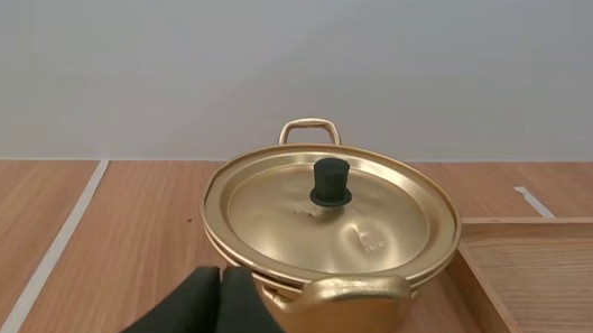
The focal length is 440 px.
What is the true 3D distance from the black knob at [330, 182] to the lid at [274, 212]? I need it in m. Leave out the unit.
0.040
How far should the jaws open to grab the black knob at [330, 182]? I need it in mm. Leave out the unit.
21
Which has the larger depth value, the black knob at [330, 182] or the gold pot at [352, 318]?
black knob
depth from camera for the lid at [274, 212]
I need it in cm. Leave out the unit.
27.8
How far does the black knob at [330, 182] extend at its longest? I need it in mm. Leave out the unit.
33
